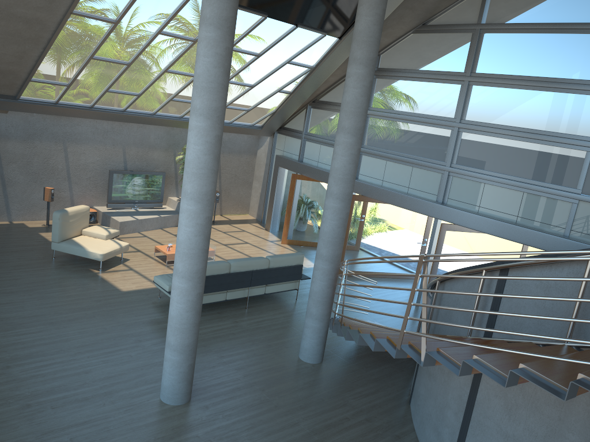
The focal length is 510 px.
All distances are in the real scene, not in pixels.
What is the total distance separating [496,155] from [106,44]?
748cm

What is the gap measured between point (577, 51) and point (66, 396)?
9222mm

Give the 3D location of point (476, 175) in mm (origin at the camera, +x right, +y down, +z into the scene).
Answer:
(3491, -880, 9813)

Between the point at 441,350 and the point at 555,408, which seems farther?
the point at 555,408

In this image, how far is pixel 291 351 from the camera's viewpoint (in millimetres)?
8023

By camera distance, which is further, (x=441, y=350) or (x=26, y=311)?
(x=26, y=311)

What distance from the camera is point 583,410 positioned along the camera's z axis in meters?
4.01

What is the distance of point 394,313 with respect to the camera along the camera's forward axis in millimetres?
10304

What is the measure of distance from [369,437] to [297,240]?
8335 millimetres

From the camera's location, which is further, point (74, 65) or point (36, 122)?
point (36, 122)

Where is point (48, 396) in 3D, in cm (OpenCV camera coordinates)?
(-290, 206, 599)

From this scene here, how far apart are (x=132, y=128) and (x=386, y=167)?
692 centimetres

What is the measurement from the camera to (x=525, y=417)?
4471 mm

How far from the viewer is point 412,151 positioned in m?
11.0

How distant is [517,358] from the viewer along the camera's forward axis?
11.6 ft

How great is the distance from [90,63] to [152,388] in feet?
21.4

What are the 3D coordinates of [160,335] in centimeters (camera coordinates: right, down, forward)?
(-207, 177, 786)

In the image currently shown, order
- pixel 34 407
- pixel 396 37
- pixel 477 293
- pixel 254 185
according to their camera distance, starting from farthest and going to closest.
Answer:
1. pixel 254 185
2. pixel 396 37
3. pixel 34 407
4. pixel 477 293

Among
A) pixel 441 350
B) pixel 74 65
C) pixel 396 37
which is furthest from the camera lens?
pixel 396 37

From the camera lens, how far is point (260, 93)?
1263cm

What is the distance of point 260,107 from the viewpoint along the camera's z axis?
13.6m

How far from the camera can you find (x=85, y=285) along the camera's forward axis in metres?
9.29

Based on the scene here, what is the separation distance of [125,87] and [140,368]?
6628mm
